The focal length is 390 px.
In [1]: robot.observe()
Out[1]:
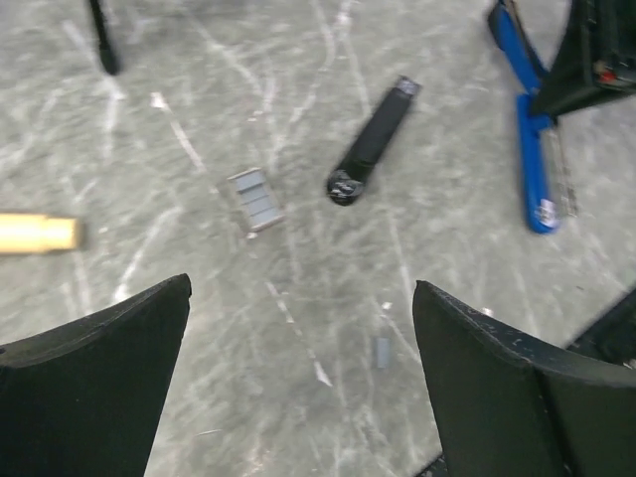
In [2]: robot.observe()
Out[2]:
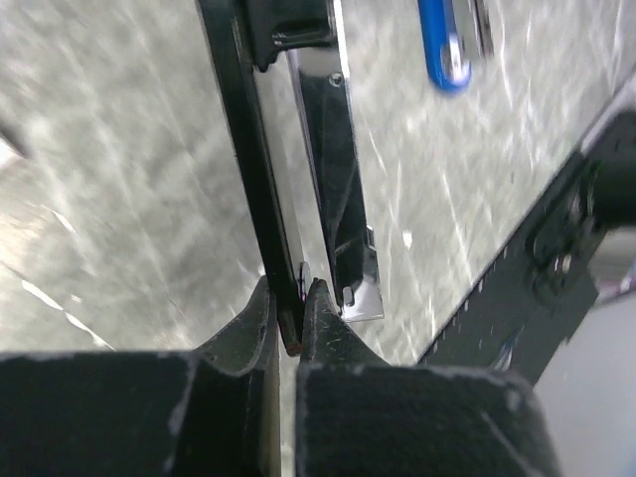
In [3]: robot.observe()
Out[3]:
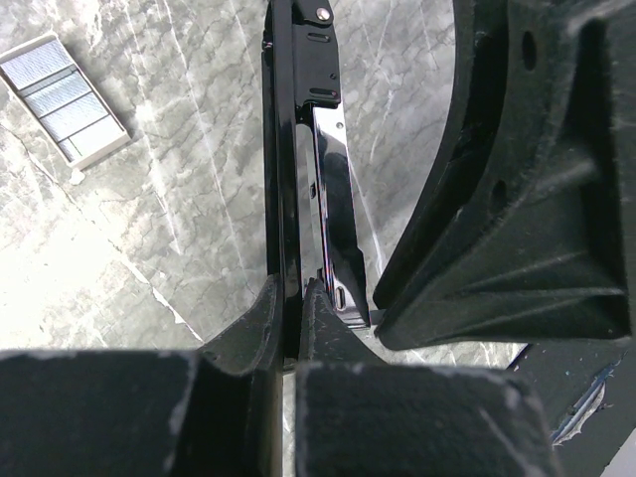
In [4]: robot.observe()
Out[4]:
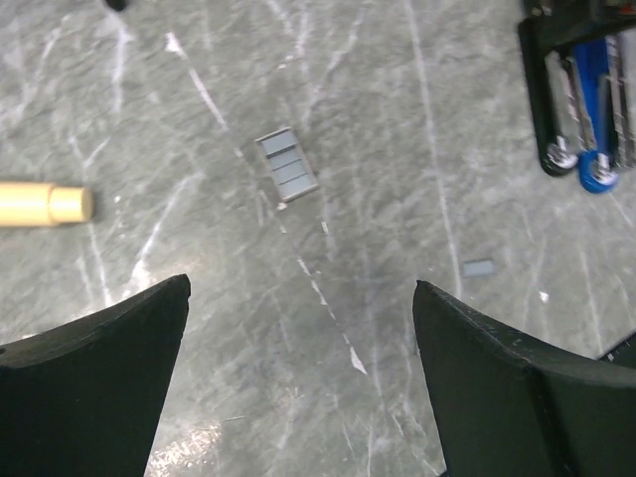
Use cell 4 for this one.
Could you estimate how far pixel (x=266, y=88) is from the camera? ~32.7 cm
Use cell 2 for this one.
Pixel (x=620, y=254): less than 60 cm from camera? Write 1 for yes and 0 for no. 1
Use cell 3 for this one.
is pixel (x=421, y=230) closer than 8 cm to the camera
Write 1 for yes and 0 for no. 0
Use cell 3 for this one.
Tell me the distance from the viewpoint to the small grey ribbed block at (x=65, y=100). ~18.1 cm
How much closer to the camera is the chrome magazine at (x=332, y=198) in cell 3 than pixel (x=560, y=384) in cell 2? 20.2 cm
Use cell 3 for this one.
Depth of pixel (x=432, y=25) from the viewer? ~24.3 cm
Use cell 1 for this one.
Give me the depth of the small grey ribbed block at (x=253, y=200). ~36.6 cm
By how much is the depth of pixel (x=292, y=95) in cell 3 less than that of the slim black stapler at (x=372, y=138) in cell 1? 18.0 cm
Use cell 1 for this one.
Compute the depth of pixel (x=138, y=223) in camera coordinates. ~34.4 cm
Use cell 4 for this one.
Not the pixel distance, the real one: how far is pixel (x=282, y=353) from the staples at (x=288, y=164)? ~15.2 cm
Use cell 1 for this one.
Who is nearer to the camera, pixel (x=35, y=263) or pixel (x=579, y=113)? Pixel (x=35, y=263)
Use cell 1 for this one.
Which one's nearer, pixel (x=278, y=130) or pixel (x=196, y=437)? Pixel (x=196, y=437)
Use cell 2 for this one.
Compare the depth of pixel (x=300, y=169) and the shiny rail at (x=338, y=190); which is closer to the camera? The shiny rail at (x=338, y=190)
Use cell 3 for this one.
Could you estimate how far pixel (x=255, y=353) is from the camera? ~7.9 cm
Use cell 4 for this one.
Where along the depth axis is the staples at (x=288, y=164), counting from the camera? ~32.1 cm
